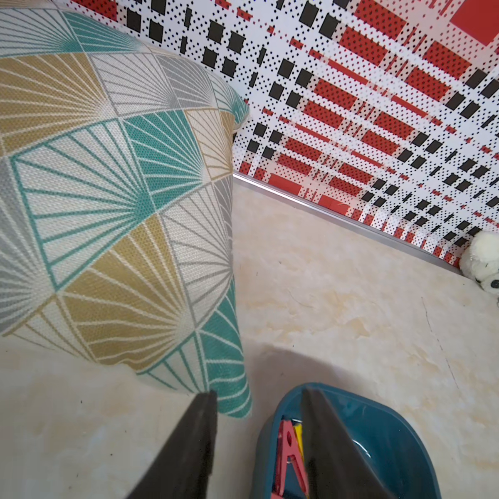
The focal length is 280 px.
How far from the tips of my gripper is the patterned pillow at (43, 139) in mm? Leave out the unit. 182
